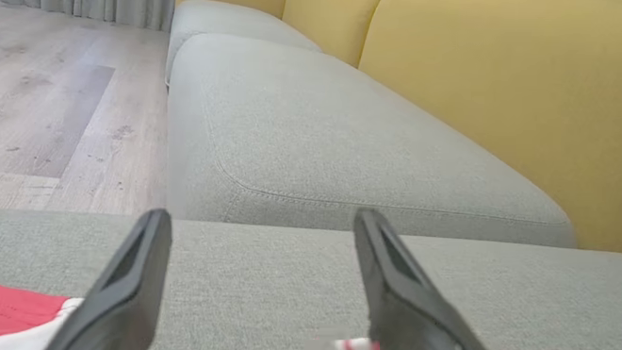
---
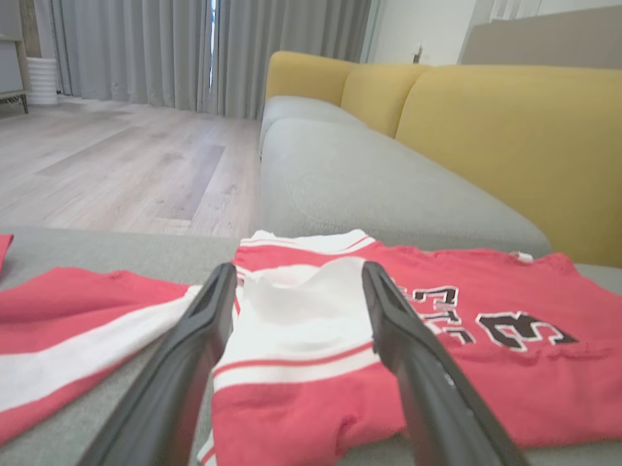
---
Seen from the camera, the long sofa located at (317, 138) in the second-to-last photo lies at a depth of 65.1 cm.
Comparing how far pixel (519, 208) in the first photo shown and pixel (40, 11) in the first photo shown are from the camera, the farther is pixel (40, 11) in the first photo shown.
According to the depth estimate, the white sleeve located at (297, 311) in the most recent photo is 22.1 cm from the camera.
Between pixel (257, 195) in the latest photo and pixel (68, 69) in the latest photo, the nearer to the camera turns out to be pixel (257, 195) in the latest photo.
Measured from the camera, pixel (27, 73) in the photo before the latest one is 169.4 cm away.
